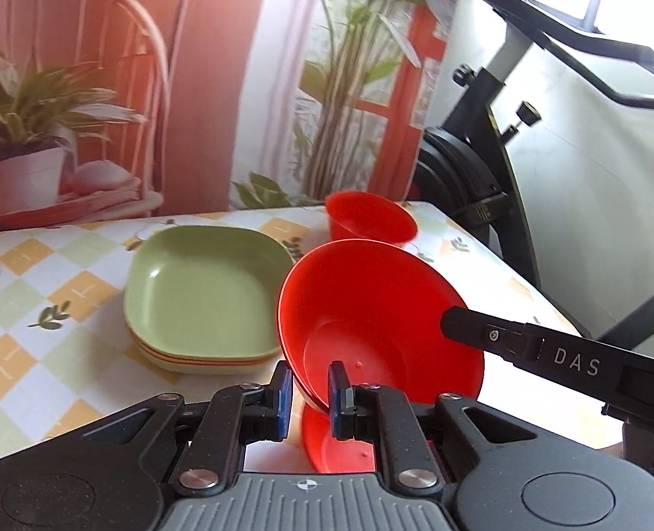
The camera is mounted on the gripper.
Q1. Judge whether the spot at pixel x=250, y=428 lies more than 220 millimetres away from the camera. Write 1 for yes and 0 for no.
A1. 0

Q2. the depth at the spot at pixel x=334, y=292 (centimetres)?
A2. 21 centimetres

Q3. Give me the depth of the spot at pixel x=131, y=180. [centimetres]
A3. 49 centimetres

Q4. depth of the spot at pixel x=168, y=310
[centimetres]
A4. 31 centimetres

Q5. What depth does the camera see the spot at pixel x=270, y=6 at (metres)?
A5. 0.42 metres

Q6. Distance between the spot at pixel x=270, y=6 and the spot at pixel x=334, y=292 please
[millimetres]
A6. 437 millimetres

